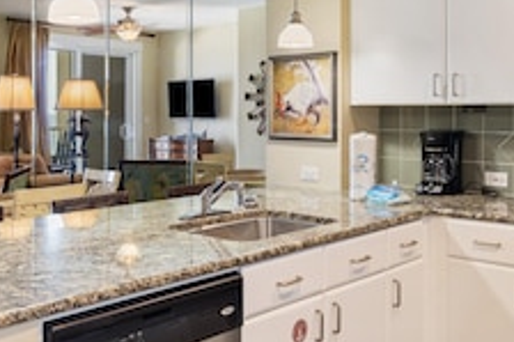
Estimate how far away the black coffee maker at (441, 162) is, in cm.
322.5
